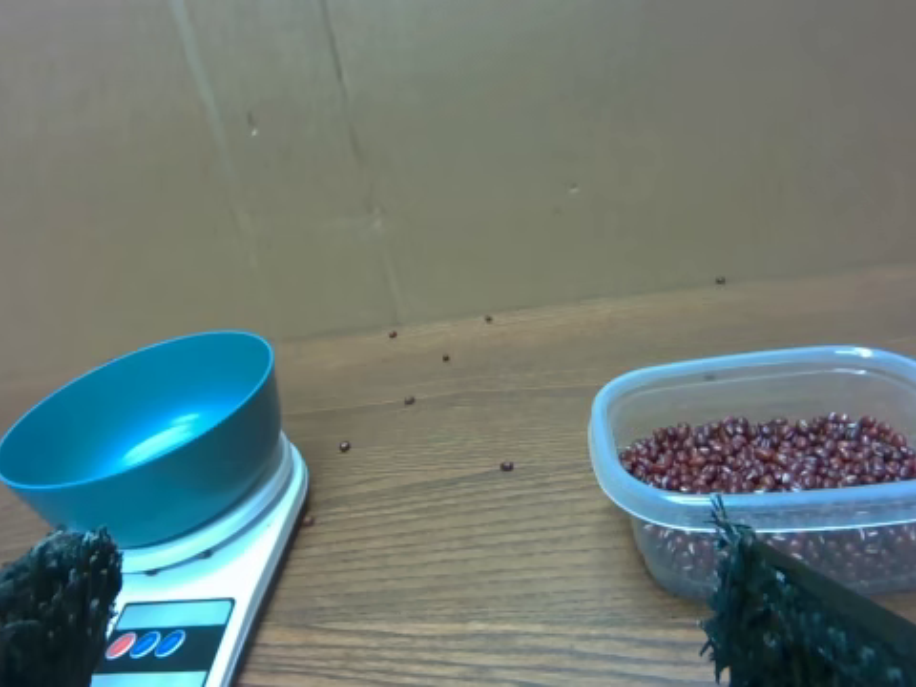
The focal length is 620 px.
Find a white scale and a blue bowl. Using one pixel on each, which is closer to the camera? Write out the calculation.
White scale: at (195, 579), depth ≈ 34.1 cm
Blue bowl: at (170, 422), depth ≈ 45.4 cm
Compare the depths: 34.1 < 45.4
Closer to the camera: white scale
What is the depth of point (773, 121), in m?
0.519
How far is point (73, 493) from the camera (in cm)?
30.6
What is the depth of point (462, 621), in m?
0.307
